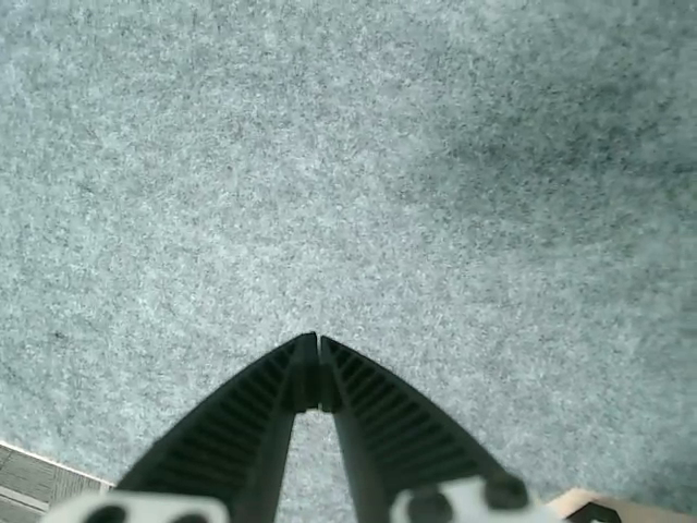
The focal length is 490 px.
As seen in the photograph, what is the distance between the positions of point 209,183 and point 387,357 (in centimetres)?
11.8

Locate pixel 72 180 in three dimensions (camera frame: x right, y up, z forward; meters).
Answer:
(-0.134, 0.040, 0.240)

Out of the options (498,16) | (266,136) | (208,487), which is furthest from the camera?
(266,136)

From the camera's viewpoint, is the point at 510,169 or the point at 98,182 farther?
the point at 98,182

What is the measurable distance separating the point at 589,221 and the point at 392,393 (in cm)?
14.8

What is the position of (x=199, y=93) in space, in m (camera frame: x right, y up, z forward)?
(-0.066, 0.076, 0.223)

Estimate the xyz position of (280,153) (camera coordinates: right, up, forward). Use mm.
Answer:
(-30, 50, 223)

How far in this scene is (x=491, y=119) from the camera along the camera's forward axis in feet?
0.681

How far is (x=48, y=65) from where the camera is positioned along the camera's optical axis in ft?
0.752

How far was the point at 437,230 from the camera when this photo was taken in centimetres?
22.1

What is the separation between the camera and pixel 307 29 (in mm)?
210

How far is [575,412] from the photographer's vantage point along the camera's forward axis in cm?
22.8

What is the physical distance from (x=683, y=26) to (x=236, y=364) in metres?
0.243

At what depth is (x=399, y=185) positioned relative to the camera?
0.719ft

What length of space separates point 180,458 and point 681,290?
214 mm

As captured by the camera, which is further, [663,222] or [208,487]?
[663,222]

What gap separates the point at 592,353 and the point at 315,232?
0.450 feet

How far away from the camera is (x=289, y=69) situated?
0.705 feet

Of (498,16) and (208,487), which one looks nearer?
(208,487)

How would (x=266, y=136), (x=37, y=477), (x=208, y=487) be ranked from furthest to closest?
(x=37, y=477)
(x=266, y=136)
(x=208, y=487)

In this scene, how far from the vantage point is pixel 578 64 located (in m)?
0.198

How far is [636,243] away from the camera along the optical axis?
21.0 centimetres

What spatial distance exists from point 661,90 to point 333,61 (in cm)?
13.3
